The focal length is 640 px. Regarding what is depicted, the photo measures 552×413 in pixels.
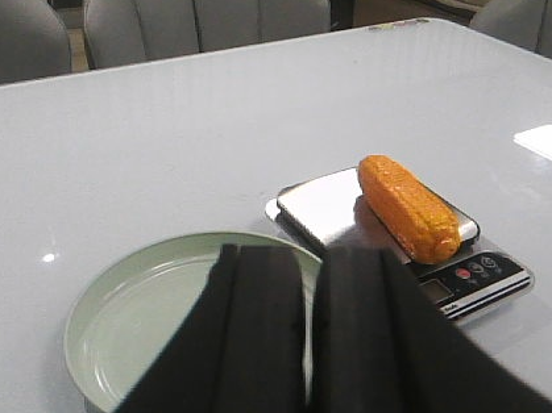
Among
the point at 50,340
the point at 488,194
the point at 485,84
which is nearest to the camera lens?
the point at 50,340

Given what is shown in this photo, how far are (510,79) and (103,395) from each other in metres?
0.75

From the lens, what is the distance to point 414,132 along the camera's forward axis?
30.67 inches

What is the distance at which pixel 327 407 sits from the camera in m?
0.08

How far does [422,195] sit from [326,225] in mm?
84

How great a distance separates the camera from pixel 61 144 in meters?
0.74

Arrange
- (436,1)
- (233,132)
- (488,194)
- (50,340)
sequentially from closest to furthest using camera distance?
(50,340) < (488,194) < (233,132) < (436,1)

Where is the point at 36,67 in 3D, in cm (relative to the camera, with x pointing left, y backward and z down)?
(39.4, -107.4, -23.0)

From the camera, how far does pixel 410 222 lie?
0.49m

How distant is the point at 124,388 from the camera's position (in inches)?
16.98

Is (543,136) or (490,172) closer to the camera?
(490,172)

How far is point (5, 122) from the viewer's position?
0.78 m

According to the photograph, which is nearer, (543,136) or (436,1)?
(543,136)

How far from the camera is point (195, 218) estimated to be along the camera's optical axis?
2.020ft

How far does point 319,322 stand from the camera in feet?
0.32

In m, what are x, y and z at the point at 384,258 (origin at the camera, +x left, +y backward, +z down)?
(-0.019, -0.113, 0.009)

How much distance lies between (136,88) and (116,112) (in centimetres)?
7.6

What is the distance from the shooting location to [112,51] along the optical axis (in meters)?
1.13

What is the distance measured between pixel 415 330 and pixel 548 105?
2.818 ft

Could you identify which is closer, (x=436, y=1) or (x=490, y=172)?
(x=490, y=172)

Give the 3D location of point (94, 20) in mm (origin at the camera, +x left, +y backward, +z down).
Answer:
(311, -1101, -319)

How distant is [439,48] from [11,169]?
2.246 ft

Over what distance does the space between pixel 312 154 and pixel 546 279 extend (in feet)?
0.93
